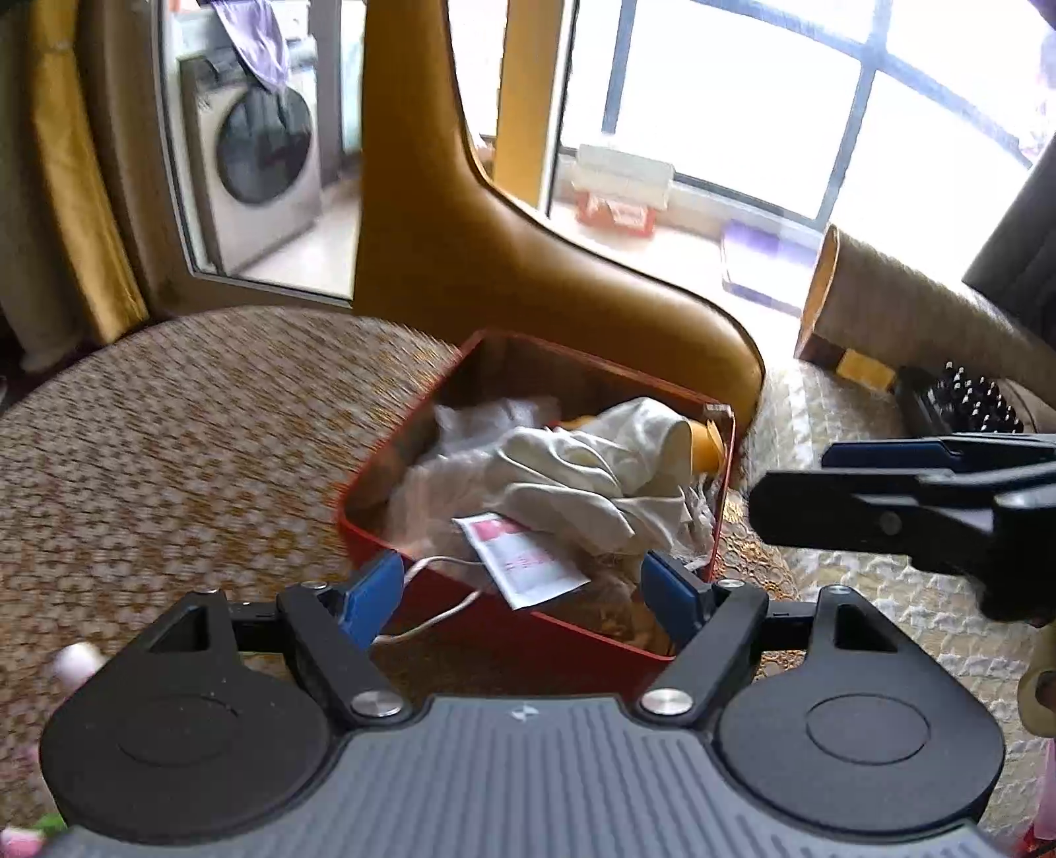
the white-and-pink paper packet real-world length: 1.7 inches
the white-and-pink paper packet vs the patterned woven cushion closest: The white-and-pink paper packet
